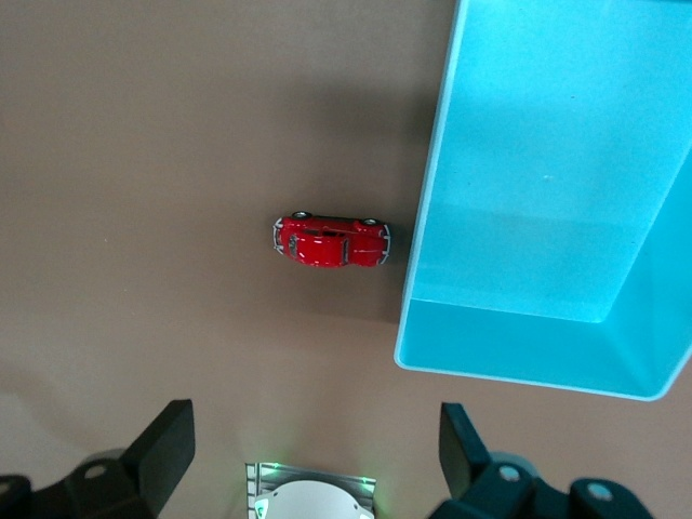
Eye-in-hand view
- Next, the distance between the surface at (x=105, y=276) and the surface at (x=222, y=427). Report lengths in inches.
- 10 inches
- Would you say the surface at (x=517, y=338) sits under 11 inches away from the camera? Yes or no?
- no
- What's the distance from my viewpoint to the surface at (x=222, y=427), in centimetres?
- 59 centimetres
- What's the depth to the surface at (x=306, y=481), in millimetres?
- 614 millimetres
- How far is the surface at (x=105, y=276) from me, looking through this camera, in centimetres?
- 48 centimetres
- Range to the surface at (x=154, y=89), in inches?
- 15 inches
